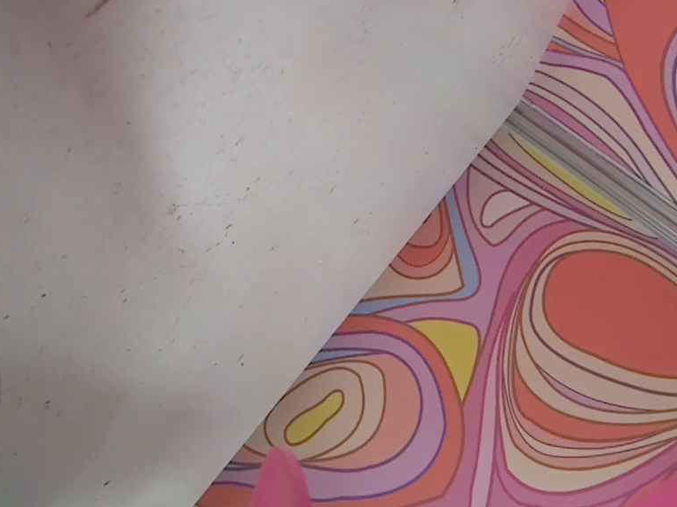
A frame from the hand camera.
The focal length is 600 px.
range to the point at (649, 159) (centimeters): 84
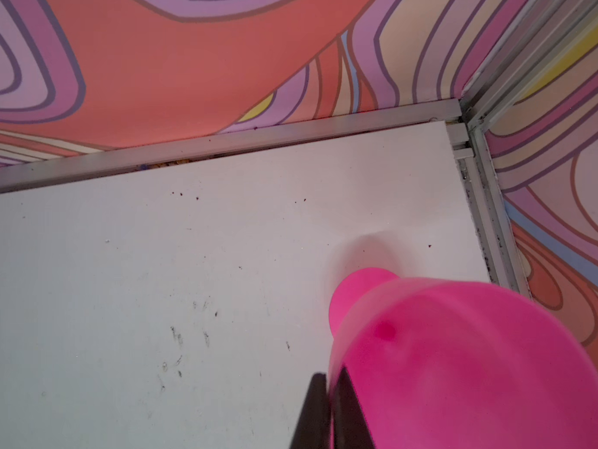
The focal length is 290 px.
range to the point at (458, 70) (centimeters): 28
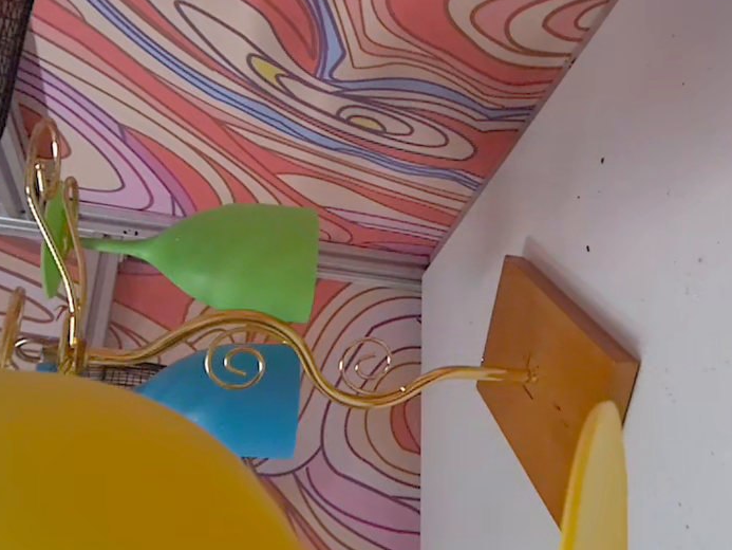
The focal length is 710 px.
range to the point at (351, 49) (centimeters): 66
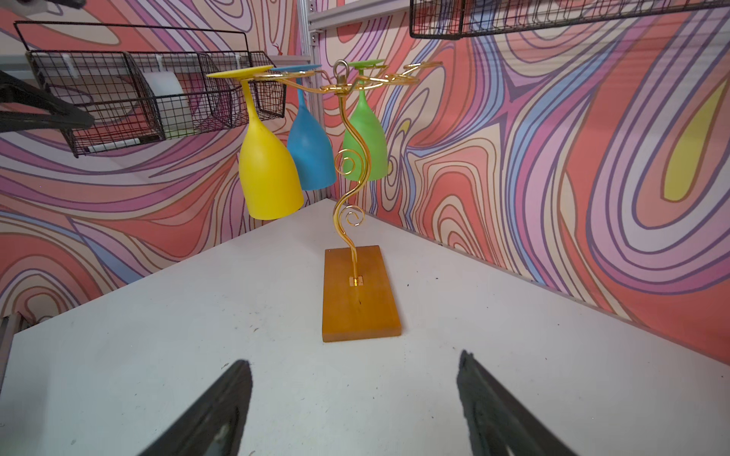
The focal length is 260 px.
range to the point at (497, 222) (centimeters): 53
